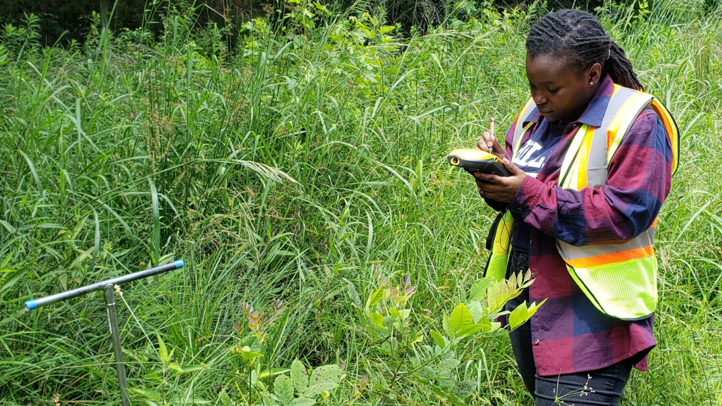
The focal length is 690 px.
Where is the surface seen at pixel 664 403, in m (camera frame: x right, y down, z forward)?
(1.09, 0.72, 2.42)

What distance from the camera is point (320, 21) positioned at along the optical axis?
5.26 metres

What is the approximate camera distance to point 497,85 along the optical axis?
15.3 feet

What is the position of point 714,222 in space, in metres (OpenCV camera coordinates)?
(1.84, 0.10, 3.47)

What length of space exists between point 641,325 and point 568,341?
0.65ft

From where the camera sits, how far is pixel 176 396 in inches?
81.0

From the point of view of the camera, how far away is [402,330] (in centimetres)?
144

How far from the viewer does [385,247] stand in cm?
317

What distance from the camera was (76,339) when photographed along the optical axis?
2.53 m

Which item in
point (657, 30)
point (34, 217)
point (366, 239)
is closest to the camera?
point (34, 217)

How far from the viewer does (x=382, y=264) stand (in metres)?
2.99

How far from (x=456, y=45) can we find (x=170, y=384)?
10.8 feet

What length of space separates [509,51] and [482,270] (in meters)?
2.37

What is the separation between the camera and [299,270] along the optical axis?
2.85 m

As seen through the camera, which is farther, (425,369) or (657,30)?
(657,30)

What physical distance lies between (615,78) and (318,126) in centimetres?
180

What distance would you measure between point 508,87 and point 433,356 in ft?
11.1

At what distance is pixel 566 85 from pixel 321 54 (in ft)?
7.36

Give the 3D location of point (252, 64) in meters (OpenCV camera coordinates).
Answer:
(-0.56, -0.71, 3.60)

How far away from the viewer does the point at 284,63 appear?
376cm

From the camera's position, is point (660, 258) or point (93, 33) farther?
point (93, 33)

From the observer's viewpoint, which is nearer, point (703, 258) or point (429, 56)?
point (703, 258)

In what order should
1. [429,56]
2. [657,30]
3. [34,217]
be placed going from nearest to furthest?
[34,217] → [429,56] → [657,30]
